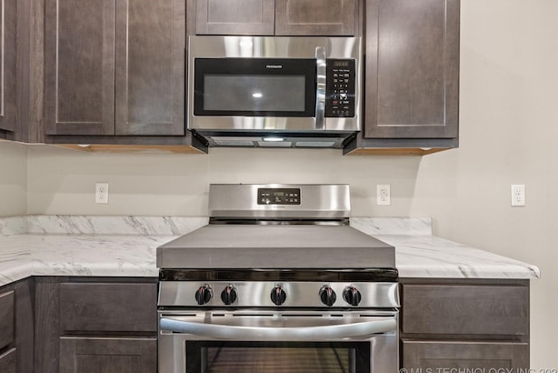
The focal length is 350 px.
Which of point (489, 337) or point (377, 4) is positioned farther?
point (377, 4)

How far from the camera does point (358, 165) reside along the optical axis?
75.5 inches

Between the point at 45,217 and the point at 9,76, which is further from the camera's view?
the point at 45,217

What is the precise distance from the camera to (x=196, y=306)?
45.4 inches

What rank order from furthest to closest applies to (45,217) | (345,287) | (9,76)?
(45,217) → (9,76) → (345,287)

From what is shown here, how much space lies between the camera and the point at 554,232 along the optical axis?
1886mm

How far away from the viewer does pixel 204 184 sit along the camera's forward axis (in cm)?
191

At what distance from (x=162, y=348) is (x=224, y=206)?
0.80 metres

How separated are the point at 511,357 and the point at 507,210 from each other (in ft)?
3.18

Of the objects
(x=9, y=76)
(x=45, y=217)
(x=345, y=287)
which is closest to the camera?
(x=345, y=287)

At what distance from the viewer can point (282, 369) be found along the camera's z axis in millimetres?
1169

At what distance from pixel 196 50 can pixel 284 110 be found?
1.52 ft

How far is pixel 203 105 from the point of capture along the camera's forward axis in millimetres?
1513

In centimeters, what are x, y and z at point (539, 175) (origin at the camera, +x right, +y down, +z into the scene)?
(140, -6, 189)

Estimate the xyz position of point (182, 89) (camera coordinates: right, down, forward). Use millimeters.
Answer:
(-430, -430, 1544)

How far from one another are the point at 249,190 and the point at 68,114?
2.96 feet

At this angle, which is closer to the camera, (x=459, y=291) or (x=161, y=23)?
(x=459, y=291)

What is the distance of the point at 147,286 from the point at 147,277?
0.03 meters

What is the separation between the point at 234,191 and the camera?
1.82m

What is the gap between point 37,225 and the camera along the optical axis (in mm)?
1858

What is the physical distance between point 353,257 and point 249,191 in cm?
80

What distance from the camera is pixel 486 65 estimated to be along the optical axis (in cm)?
189

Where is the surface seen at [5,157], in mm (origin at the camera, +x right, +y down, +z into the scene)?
(-1400, -147, 1766)
